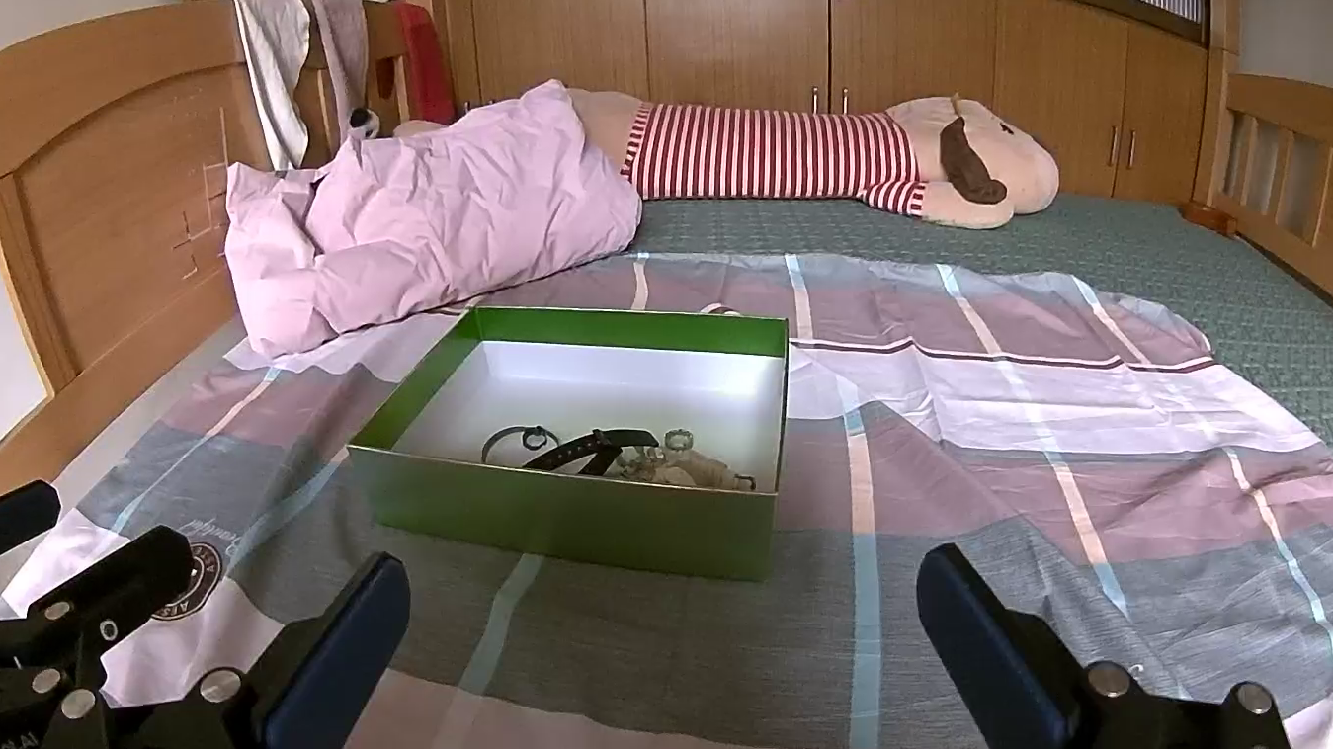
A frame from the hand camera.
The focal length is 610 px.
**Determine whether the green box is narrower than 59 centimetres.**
Yes

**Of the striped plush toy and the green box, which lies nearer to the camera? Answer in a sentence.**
Between the striped plush toy and the green box, the lens is nearest to the green box.

